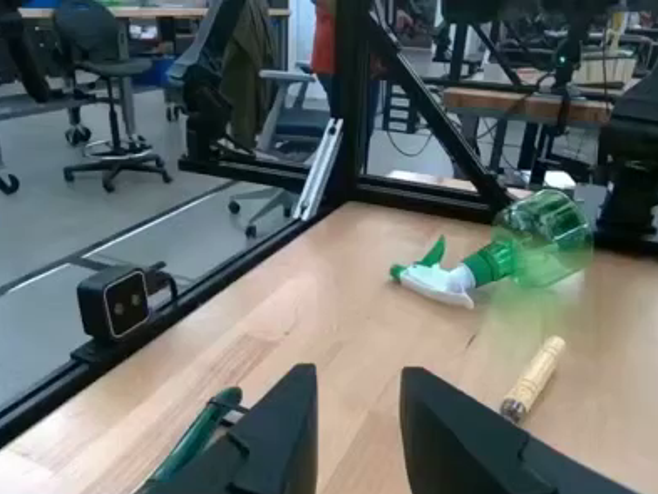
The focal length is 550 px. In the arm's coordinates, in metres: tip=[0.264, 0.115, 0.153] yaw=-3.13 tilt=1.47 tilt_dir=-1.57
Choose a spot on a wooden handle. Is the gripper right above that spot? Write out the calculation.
Wooden handle: pixel (519, 401)
Where the gripper would land: below the picture
Offset right in the picture ~ 0.130 m
Offset up in the picture ~ 0.206 m
Picture right, in the arm's axes = (cos(yaw), sin(yaw)) = (cos(-3.13), sin(-3.13)) = (-1.000, -0.012)
Picture up, in the arm's axes = (-sin(yaw), cos(yaw)) = (0.012, -1.000)
Move = offset right * picture right + offset up * picture up = 0.130 * (-1.000, -0.012) + 0.206 * (0.012, -1.000) = (-0.128, -0.208) m
Goal = tip + move = (0.264, 0.115) + (-0.128, -0.208) = (0.136, -0.093) m
Length of the move = sqrt((-0.128)**2 + (-0.208)**2) = 0.244 m
Lined up (within 0.02 m)? 0.244 >= 0.02, so no
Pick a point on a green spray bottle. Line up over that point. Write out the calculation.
Green spray bottle: pixel (538, 252)
Where the gripper would land: below the picture
Offset right in the picture ~ 0.200 m
Offset up in the picture ~ 0.379 m
Picture right, in the arm's axes = (cos(yaw), sin(yaw)) = (cos(-3.13), sin(-3.13)) = (-1.000, -0.012)
Picture up, in the arm's axes = (-sin(yaw), cos(yaw)) = (0.012, -1.000)
Move = offset right * picture right + offset up * picture up = 0.200 * (-1.000, -0.012) + 0.379 * (0.012, -1.000) = (-0.195, -0.381) m
Goal = tip + move = (0.264, 0.115) + (-0.195, -0.381) = (0.069, -0.266) m
Length of the move = sqrt((-0.195)**2 + (-0.381)**2) = 0.428 m
Lined up already (within 0.02 m)? 0.428 >= 0.02, so no
